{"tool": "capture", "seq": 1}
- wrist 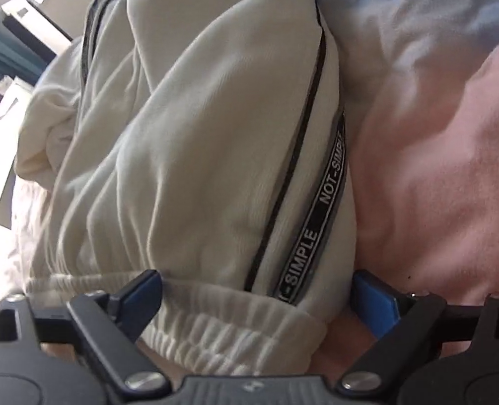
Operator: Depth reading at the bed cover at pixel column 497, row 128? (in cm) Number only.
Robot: 12.2
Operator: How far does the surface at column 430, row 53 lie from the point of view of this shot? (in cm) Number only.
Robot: 15.6
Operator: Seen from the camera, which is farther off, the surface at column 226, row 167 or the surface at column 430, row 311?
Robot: surface at column 226, row 167
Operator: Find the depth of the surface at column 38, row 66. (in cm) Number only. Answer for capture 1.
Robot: 166.2
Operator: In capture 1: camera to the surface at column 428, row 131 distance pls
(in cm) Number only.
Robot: 15.0
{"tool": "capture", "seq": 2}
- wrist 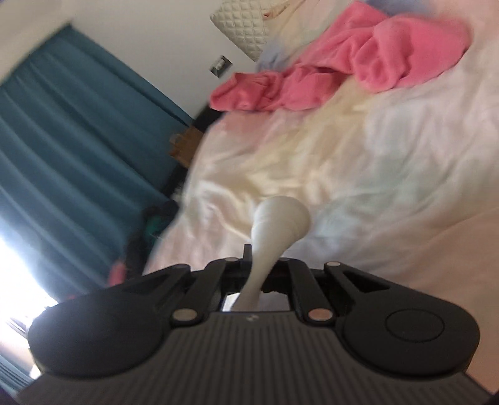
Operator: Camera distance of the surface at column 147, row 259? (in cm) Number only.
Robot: 114.2
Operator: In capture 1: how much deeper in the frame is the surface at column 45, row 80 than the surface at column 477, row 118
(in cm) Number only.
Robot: 34.5
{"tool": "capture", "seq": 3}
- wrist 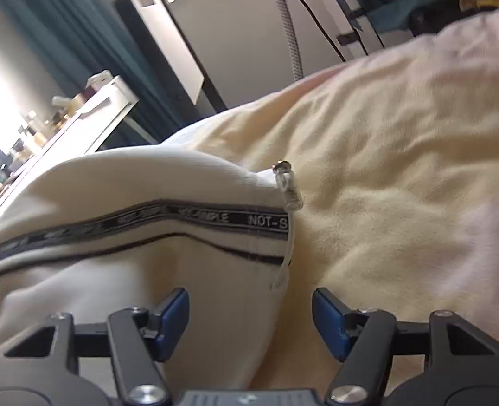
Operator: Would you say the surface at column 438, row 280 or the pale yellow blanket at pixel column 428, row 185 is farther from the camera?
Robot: pale yellow blanket at pixel column 428, row 185
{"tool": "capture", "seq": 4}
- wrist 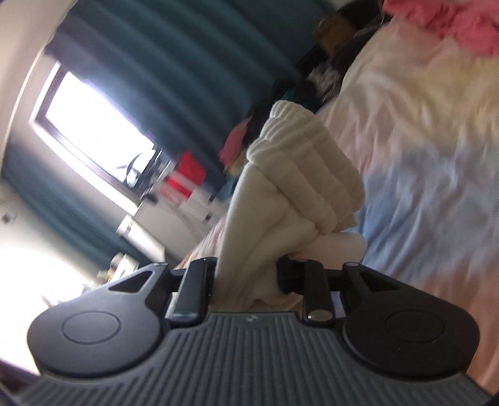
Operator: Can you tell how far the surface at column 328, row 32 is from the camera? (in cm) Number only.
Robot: 114.8
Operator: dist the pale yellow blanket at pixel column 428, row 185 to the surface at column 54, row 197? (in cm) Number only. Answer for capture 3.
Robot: 21.5
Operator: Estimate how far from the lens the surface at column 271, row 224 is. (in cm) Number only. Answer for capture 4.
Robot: 10.2
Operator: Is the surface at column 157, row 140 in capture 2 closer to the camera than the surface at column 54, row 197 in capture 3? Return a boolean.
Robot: False
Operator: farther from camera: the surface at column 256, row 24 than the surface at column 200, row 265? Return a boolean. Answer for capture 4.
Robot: True
